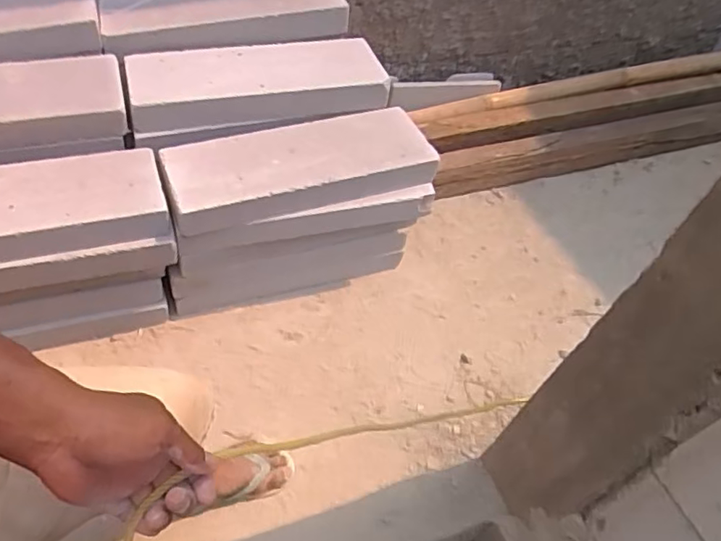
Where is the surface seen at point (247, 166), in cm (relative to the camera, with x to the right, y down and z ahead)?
(-24.3, -22.2, 117.9)

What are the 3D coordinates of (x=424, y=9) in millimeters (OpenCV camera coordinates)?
(192, -816, 1774)

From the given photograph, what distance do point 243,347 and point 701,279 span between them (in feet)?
2.98

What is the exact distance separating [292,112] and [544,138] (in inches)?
37.69

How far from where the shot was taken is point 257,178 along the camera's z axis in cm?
116.1

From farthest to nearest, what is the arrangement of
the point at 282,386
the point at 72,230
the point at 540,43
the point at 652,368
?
the point at 540,43 > the point at 282,386 > the point at 72,230 > the point at 652,368

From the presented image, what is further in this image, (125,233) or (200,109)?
(200,109)

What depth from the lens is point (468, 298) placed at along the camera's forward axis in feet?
5.11

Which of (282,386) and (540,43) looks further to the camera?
(540,43)

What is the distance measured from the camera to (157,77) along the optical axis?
3.881ft

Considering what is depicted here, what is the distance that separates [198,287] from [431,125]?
2.907 feet

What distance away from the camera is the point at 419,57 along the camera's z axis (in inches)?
74.74

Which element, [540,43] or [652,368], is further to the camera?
[540,43]

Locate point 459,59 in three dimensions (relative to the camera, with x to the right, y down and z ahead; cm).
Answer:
(32.1, -71.6, 195.8)

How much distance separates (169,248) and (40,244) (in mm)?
245

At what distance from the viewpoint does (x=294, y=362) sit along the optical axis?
133.5cm

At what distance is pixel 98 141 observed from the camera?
1133 mm

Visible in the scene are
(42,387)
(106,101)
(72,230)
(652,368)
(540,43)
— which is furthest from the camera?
(540,43)

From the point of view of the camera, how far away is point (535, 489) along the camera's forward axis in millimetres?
1128

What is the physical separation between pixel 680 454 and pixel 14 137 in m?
1.26

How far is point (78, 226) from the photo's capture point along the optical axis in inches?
39.70

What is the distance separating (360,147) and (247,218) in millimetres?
310

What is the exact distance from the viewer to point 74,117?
110.4 cm
